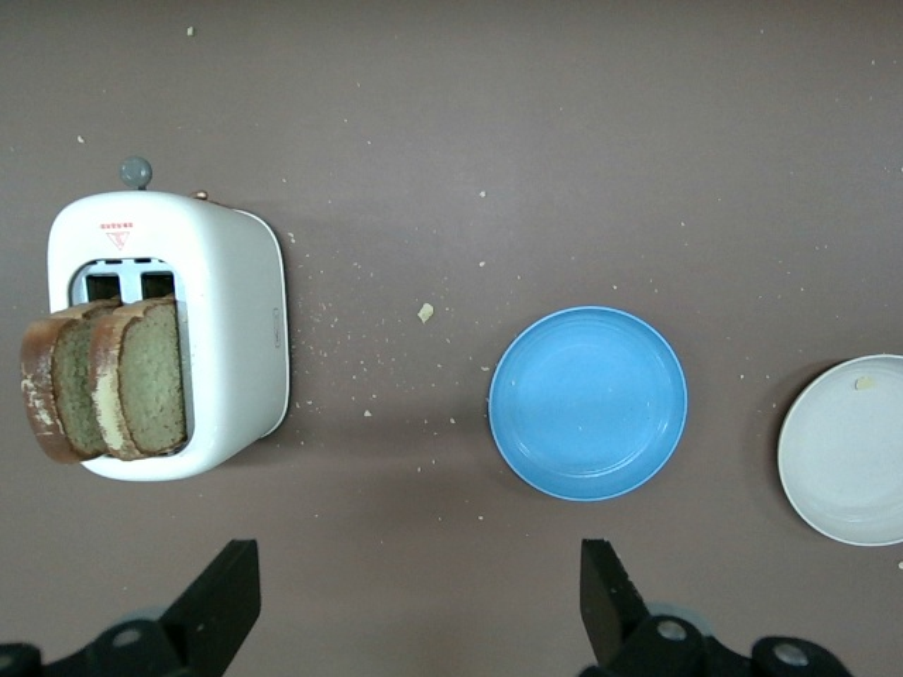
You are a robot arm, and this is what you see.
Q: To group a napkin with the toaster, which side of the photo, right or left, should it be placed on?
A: Left
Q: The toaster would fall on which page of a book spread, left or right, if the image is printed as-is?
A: Left
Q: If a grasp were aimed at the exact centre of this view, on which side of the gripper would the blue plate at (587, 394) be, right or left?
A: Right
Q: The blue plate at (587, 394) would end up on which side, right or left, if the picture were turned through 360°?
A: Right
